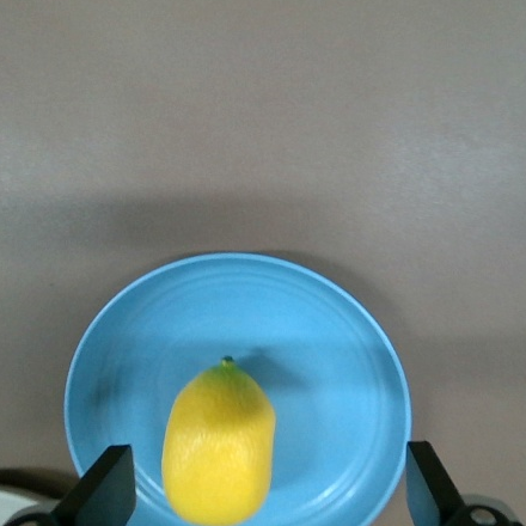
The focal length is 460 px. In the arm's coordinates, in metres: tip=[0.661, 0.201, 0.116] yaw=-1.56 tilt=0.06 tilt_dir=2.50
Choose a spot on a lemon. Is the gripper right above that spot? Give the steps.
Lemon: pixel (220, 430)
Spot straight below the gripper: (288, 351)
Error right in the picture ≈ -0.030 m
Error up in the picture ≈ -0.023 m
Picture right, in the arm's axes = (cos(yaw), sin(yaw)) = (cos(-1.56), sin(-1.56)) = (0.011, -1.000)
Picture up, in the arm's axes = (-sin(yaw), cos(yaw)) = (1.000, 0.011)
Move = error right · picture right + error up · picture up = -0.030 · (0.011, -1.000) + (-0.023) · (1.000, 0.011) = (-0.023, 0.030) m
Goal = tip + move = (0.661, 0.201) + (-0.023, 0.030) = (0.638, 0.231) m
Length of the move = √((-0.023)² + 0.030²) = 0.038 m
Lined up (within 0.02 m)? 0.038 ≥ 0.02, so no
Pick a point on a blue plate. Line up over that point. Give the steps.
Blue plate: pixel (326, 367)
Spot straight below the gripper: (288, 351)
Error right in the picture ≈ 0.023 m
Error up in the picture ≈ -0.010 m
Picture right, in the arm's axes = (cos(yaw), sin(yaw)) = (cos(-1.56), sin(-1.56)) = (0.011, -1.000)
Picture up, in the arm's axes = (-sin(yaw), cos(yaw)) = (1.000, 0.011)
Move = error right · picture right + error up · picture up = 0.023 · (0.011, -1.000) + (-0.010) · (1.000, 0.011) = (-0.010, -0.023) m
Goal = tip + move = (0.661, 0.201) + (-0.010, -0.023) = (0.651, 0.178) m
Length of the move = √((-0.010)² + (-0.023)²) = 0.025 m
Lined up to begin with (within 0.02 m)? 0.025 ≥ 0.02, so no
